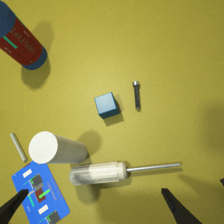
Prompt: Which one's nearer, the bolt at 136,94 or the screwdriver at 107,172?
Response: The screwdriver.

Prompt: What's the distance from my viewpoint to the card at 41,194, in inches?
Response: About 8.9 in.

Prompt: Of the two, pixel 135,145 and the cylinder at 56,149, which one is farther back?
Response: Pixel 135,145.

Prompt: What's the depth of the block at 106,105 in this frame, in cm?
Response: About 22.0 cm.

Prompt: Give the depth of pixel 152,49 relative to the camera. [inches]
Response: About 10.2 in.

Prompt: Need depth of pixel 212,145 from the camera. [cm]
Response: About 20.8 cm.

